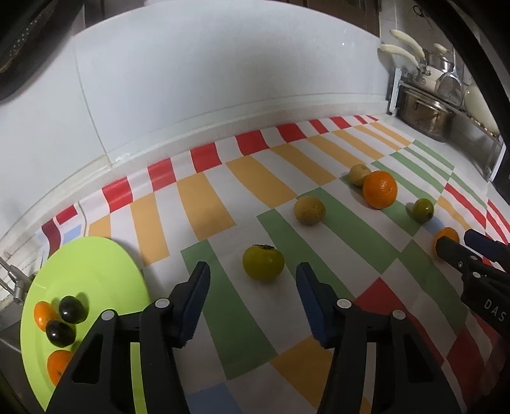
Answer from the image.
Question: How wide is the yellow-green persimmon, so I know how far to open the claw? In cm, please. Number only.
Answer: 3.0

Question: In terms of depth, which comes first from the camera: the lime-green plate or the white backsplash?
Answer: lime-green plate

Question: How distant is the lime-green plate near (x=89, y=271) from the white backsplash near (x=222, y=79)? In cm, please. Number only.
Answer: 28.7

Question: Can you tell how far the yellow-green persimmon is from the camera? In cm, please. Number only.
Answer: 12.9

